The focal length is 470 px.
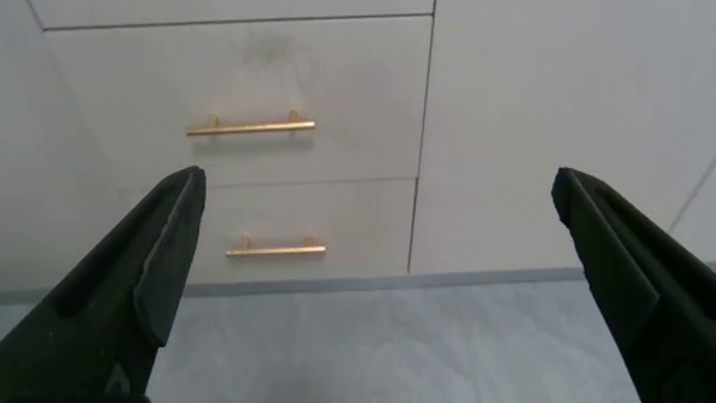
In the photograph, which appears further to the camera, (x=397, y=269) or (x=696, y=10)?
(x=397, y=269)

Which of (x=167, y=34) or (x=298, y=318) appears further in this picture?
(x=298, y=318)

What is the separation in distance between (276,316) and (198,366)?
0.458 ft

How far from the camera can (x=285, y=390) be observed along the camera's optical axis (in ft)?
2.231

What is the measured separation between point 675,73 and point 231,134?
53.3 cm

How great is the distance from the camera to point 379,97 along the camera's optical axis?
1.787 ft

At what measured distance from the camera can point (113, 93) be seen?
52.2cm

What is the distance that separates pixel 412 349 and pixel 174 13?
22.29 inches

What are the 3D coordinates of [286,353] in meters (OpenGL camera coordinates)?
(-0.111, -0.236, -0.720)

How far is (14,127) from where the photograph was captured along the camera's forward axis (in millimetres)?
556

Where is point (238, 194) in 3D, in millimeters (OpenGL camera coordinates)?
(-169, 10, -650)

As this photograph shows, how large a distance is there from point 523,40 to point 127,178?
1.736 feet

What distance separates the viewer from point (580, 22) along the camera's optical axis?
489mm

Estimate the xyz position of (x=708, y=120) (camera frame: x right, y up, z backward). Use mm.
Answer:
(452, 105, -598)

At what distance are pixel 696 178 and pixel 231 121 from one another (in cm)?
66.3

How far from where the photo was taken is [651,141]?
0.621 m

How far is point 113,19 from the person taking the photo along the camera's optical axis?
457mm

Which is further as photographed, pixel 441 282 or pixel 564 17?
pixel 441 282

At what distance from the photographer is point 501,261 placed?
81.1cm

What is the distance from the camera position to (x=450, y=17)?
478mm

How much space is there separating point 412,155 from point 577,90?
213mm
